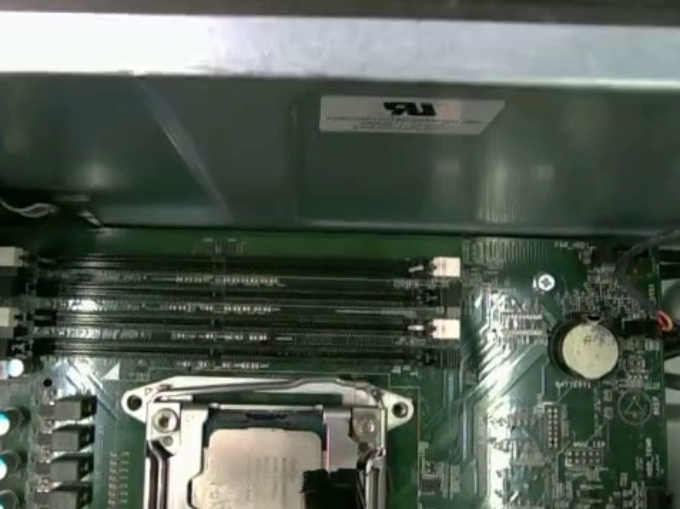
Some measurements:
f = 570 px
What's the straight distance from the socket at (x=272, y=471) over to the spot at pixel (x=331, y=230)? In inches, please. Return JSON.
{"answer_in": 3.4}
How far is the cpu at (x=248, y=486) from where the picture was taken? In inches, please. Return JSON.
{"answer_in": 7.4}
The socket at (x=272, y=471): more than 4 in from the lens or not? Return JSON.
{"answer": true}
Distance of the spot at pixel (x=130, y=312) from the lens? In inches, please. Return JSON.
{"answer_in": 7.8}
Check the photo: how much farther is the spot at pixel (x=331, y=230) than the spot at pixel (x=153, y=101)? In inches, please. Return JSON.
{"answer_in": 4.3}
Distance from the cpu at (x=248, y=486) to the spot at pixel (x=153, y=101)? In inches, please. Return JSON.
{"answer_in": 5.5}
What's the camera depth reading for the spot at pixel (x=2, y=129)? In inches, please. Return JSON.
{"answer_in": 4.5}
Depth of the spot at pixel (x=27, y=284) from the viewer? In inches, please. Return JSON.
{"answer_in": 7.3}
